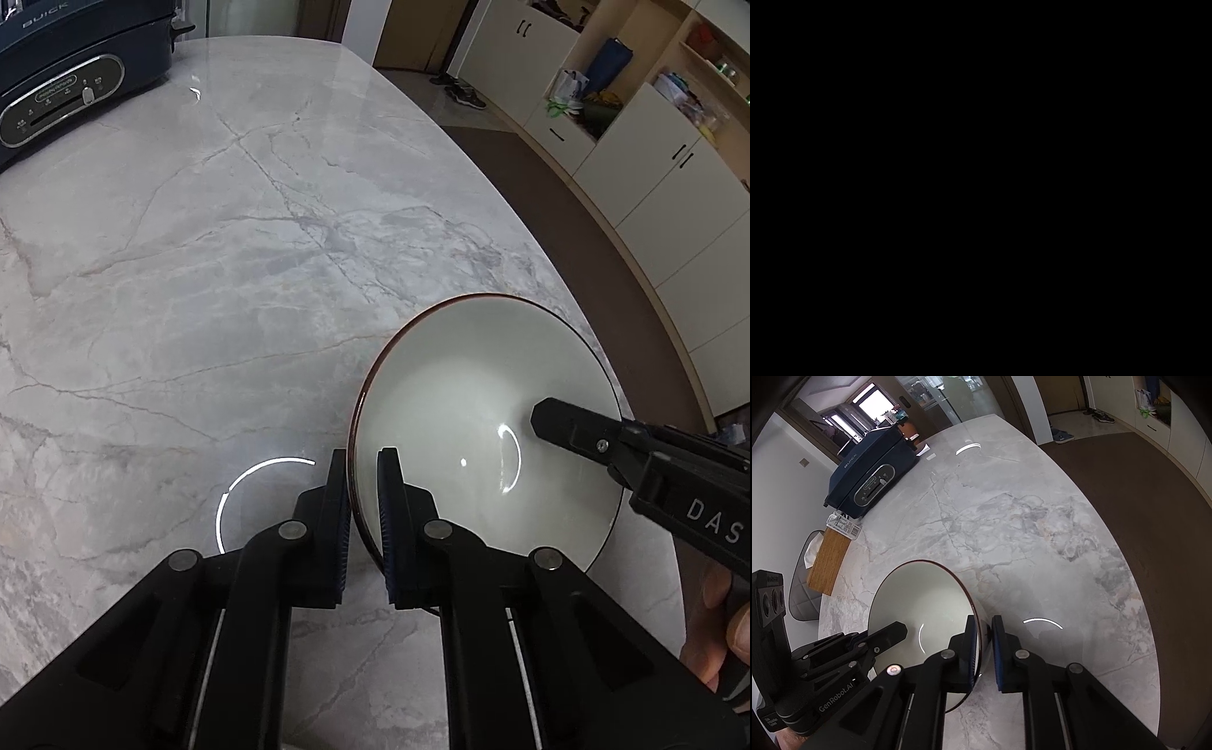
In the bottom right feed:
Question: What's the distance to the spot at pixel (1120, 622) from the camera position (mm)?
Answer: 120 mm.

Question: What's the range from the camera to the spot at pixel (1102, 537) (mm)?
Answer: 154 mm.

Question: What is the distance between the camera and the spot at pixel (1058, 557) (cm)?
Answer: 16.7 cm.

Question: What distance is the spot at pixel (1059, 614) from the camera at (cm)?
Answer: 14.8 cm.

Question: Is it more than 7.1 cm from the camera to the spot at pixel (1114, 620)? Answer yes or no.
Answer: Yes.

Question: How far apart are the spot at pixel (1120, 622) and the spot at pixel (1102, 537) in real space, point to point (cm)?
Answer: 8.9 cm.

